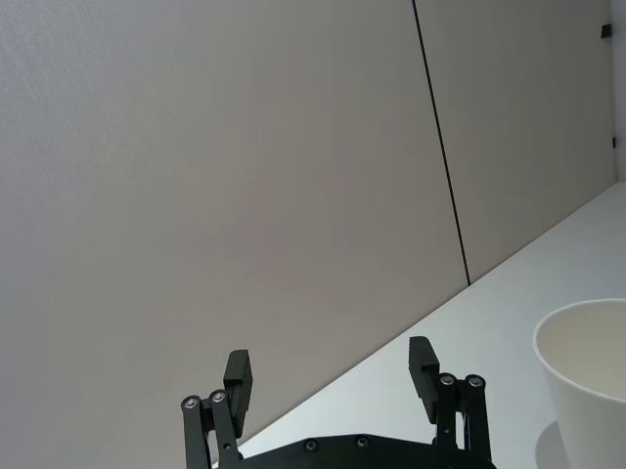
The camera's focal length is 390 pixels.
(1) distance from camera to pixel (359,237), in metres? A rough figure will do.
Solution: 0.42 m
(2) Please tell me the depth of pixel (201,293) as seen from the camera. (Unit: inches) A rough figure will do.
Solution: 13 in
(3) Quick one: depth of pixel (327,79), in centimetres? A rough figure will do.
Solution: 38 cm
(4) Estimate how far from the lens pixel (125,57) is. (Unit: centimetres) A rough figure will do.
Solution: 29 cm
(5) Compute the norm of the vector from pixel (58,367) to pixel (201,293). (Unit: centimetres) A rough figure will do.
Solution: 12 cm
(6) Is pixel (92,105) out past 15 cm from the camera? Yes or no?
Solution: yes
